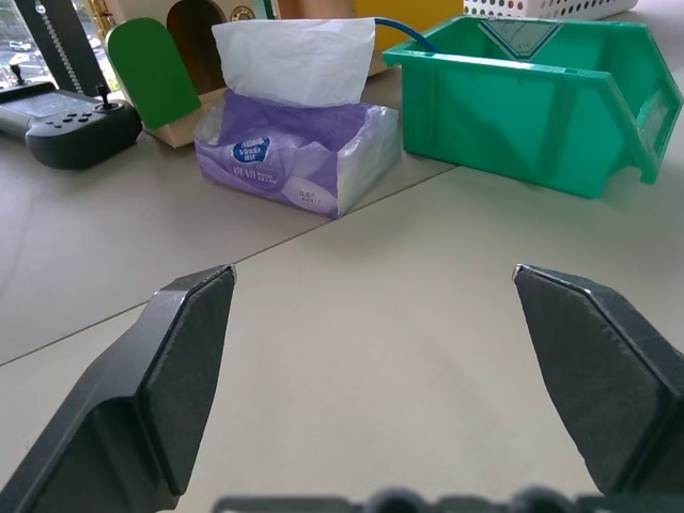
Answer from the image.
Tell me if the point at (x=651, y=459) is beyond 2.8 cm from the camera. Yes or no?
Yes
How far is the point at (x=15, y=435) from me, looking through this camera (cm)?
17.7 cm
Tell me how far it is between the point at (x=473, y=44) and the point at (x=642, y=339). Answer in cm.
34.8 cm
